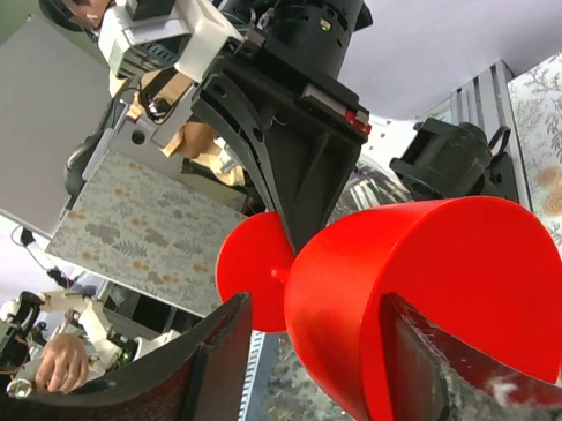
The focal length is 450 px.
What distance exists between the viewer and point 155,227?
7.730 ft

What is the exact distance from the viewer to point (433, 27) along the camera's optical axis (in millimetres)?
668

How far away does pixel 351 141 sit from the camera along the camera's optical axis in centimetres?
28.5

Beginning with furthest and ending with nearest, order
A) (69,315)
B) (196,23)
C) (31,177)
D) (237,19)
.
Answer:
(31,177)
(69,315)
(237,19)
(196,23)

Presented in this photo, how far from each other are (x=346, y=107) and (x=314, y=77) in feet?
0.091

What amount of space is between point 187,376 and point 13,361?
0.853 m

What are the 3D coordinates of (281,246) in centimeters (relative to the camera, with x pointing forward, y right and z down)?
(27.5, 0.0, 2.2)

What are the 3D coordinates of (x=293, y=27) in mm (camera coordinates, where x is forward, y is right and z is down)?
(289, 9, -114)

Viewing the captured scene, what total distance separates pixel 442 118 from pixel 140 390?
72.8 cm

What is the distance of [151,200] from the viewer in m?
2.430

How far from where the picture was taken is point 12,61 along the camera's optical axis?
216.7cm

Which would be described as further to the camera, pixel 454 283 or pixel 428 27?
pixel 428 27

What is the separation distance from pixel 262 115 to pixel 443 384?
0.217 m

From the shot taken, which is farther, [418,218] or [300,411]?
[300,411]

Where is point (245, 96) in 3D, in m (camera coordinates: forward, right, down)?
(0.261, -0.020, -0.064)

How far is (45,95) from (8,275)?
1.172 metres

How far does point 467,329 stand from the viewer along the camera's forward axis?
14.4cm

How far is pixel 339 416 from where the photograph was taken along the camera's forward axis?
52.3cm

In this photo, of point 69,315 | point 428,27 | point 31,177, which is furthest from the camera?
point 31,177

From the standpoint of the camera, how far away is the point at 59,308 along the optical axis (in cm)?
87.0

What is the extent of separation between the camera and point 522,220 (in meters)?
0.144

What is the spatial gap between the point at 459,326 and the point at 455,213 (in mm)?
38

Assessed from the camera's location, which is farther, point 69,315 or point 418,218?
point 69,315
